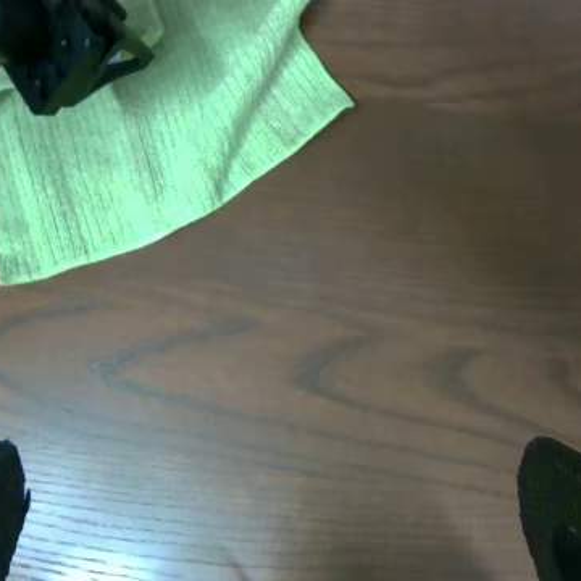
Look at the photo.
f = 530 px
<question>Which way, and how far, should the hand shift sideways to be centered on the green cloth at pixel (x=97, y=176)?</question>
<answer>5.0 in left</answer>
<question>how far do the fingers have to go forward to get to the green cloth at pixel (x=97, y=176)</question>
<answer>approx. 12.6 in</answer>
